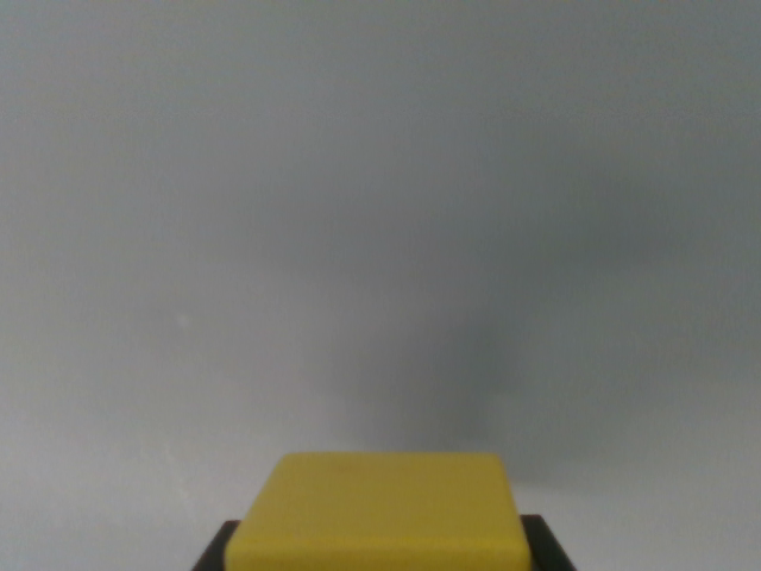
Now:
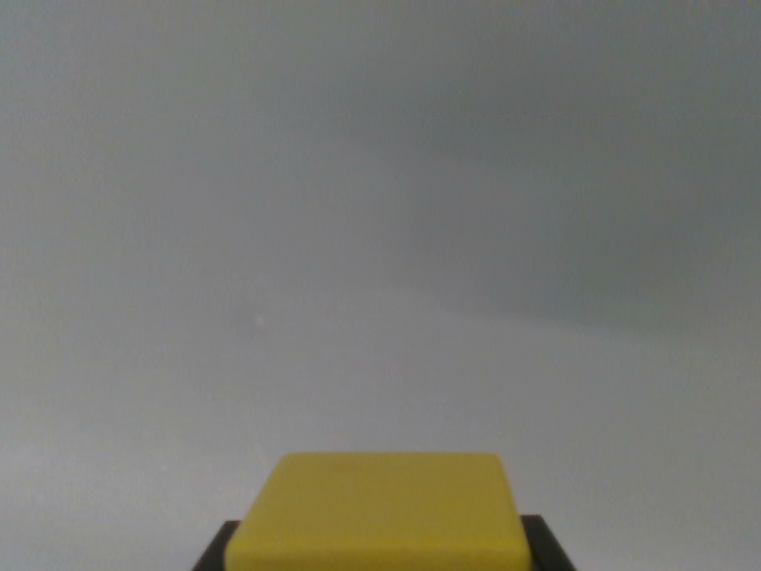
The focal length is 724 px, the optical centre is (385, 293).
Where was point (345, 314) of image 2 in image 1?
[305, 304]
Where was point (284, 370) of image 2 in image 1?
[221, 383]
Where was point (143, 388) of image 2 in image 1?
[27, 408]
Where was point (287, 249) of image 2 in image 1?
[222, 212]
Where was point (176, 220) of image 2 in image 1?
[66, 173]
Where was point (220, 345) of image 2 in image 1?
[131, 348]
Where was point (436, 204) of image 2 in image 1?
[432, 145]
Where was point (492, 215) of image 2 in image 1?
[512, 162]
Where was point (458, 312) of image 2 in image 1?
[463, 300]
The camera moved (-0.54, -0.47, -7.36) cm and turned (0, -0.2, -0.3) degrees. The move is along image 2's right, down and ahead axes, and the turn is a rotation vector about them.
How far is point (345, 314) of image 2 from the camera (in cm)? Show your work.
In image 1: (305, 304)
Lens distortion: small
Without the rotation = (305, 304) rotated by (0, 0.2, 0.3) degrees = (308, 304)
Parallax in x = 308 − 345 = -37 px
Pixels from centre = 308 − 385 = -77 px
Depth = (focal length × move right − pixels from centre × move ahead) ÷ parallax = (724 × (-0.54) − (-77) × (-7.36)) ÷ (-37) = (-390.96 − 566.72) ÷ (-37) = -957.68 ÷ (-37) = 25.9 cm
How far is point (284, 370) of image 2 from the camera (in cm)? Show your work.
In image 1: (221, 383)
Lens distortion: small
Without the rotation = (221, 383) rotated by (0, 0.2, 0.3) degrees = (223, 382)
Parallax in x = 223 − 284 = -61 px
Pixels from centre = 223 − 385 = -162 px
Depth = (focal length × move right − pixels from centre × move ahead) ÷ parallax = (724 × (-0.54) − (-162) × (-7.36)) ÷ (-61) = (-390.96 − 1192.32) ÷ (-61) = -1583.28 ÷ (-61) = 26.0 cm
